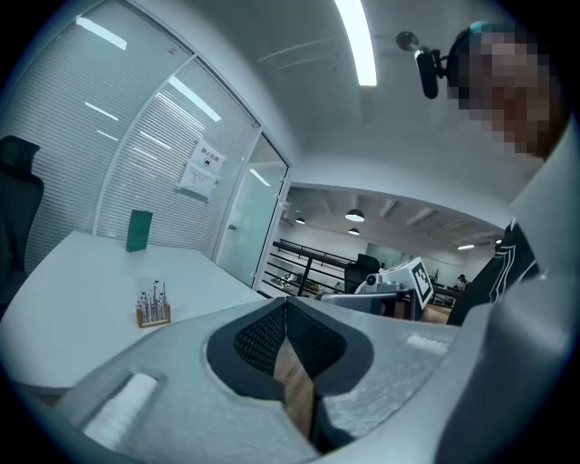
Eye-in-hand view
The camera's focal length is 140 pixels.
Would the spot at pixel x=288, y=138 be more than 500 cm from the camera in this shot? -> no
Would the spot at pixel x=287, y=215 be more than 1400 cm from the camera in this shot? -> no
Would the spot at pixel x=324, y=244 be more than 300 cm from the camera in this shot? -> yes
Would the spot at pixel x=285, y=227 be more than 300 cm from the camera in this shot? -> yes
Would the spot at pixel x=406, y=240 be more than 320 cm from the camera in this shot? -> yes
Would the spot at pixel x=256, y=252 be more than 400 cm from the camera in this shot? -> no
